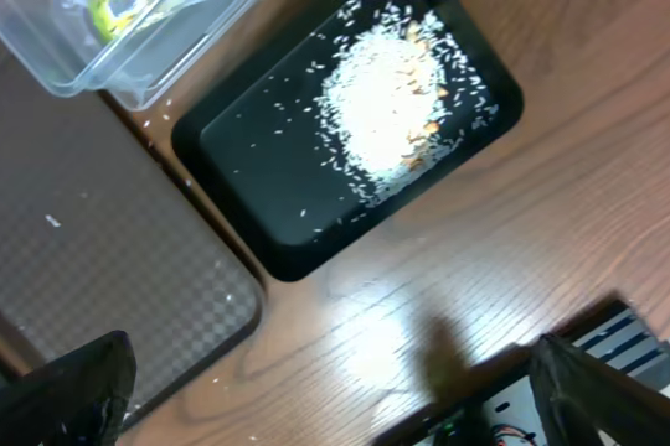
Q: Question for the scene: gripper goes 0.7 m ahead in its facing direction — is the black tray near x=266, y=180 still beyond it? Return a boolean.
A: False
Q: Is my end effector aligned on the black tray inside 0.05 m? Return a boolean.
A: False
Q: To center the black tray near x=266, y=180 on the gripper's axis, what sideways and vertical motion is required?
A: Left by 0.064 m; down by 0.059 m
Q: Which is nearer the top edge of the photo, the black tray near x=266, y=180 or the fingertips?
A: The black tray near x=266, y=180
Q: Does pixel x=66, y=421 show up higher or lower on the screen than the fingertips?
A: Lower
